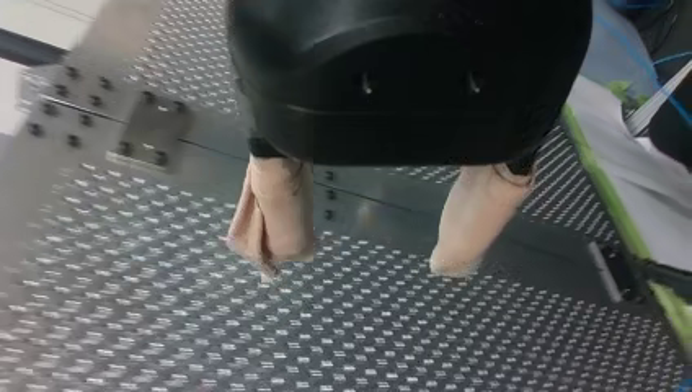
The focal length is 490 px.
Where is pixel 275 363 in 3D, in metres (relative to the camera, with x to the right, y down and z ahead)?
(-0.058, 0.116, 0.379)

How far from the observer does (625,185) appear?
3.007ft

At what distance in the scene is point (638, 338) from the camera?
2.015 feet

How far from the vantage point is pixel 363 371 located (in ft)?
1.343

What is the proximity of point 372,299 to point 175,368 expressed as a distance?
0.616 ft

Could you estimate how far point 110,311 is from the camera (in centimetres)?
34.9

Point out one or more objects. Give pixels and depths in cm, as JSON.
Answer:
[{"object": "perforated table", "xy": [165, 327], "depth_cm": 35.9}]

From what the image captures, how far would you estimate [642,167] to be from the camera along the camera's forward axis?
1.028 meters

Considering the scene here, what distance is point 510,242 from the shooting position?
2.055 feet

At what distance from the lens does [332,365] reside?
0.400 metres

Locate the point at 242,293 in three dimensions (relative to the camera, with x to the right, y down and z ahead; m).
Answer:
(-0.090, 0.067, 0.407)

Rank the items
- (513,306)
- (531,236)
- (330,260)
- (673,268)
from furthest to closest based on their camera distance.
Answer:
(673,268) > (531,236) > (513,306) > (330,260)

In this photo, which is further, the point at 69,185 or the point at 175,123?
the point at 175,123

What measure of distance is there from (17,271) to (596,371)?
0.548 metres

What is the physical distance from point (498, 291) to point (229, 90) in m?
0.382

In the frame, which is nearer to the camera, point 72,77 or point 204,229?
point 204,229

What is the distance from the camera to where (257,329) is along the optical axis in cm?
39.2

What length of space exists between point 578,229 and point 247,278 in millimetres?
519
